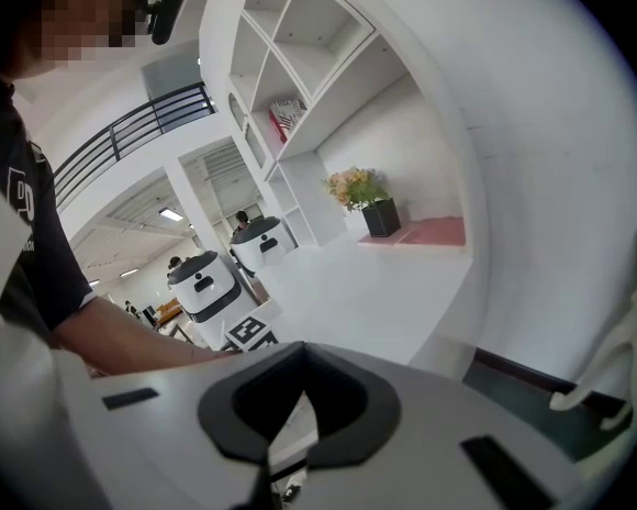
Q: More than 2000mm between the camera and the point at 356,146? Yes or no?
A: no
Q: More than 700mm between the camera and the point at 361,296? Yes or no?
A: no
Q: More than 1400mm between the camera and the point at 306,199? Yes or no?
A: no
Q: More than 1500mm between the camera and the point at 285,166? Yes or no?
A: no
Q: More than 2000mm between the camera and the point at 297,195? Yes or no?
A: no
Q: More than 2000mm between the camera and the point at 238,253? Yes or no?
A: no
